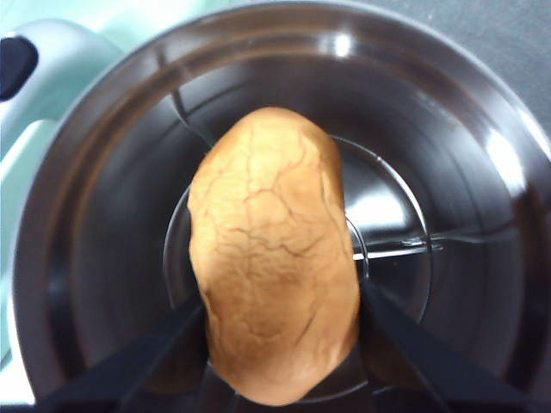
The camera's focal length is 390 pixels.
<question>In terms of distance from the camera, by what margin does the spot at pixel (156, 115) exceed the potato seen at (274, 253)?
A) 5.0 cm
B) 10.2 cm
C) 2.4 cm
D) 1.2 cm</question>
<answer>C</answer>
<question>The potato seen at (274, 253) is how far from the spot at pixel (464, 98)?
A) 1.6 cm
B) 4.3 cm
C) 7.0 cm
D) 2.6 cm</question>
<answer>C</answer>
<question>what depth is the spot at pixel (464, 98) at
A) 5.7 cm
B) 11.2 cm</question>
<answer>B</answer>
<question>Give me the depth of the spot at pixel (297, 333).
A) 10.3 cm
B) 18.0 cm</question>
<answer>A</answer>
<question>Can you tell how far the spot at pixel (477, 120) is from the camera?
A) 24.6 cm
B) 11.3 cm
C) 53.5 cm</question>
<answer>B</answer>
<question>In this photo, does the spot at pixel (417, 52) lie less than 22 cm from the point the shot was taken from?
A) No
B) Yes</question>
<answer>B</answer>
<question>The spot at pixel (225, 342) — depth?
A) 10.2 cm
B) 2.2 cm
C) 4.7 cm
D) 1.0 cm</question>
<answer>A</answer>
